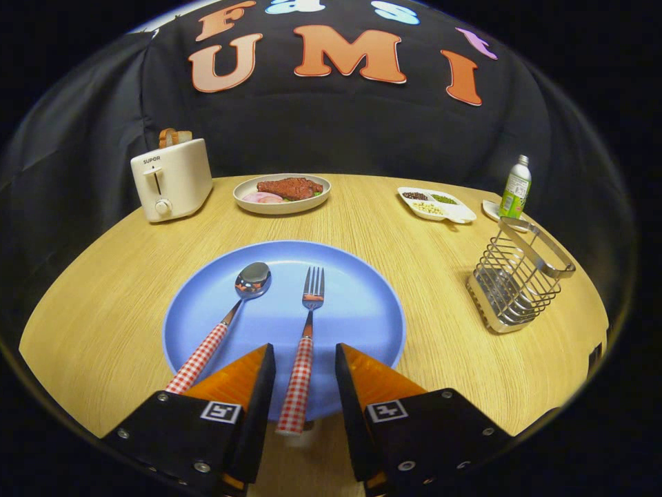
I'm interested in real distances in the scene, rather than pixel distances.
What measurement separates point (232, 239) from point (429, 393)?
33.1 cm

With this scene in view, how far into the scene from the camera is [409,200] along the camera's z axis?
0.44m

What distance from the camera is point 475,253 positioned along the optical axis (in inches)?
12.02

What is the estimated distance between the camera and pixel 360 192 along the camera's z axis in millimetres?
520

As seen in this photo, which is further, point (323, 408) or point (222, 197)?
point (222, 197)

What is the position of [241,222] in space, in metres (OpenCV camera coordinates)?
(-0.154, -0.053, 0.370)

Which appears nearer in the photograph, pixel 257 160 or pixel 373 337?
pixel 373 337

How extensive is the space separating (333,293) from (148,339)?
202 millimetres

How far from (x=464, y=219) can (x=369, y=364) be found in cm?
38.7

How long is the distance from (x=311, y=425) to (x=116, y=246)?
461mm

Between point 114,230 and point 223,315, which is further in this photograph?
point 114,230

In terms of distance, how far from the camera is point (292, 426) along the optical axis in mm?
70

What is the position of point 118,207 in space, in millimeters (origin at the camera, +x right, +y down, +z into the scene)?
(-869, -215, 612)

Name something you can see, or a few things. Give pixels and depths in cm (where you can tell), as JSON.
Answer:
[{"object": "wooden table", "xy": [134, 290], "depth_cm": 20.6}, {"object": "desk", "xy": [100, 304]}, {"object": "blue plate", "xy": [362, 310], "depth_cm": 20.4}, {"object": "wire cutlery holder", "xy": [517, 279]}, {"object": "spoon", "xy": [228, 321], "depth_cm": 16.2}]

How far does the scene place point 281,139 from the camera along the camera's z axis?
66.2cm

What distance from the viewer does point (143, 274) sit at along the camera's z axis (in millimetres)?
234

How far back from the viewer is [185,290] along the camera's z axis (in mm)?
181

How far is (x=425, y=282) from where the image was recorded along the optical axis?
249 mm
